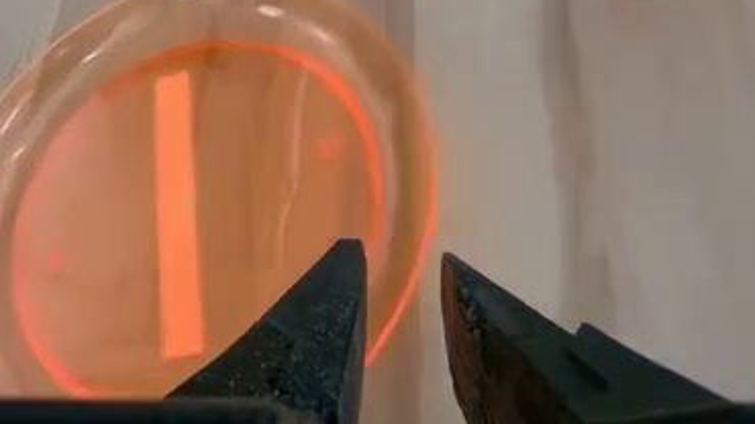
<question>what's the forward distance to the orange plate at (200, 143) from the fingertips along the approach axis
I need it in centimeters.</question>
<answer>10.0</answer>
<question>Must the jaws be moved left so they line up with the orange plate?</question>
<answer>yes</answer>
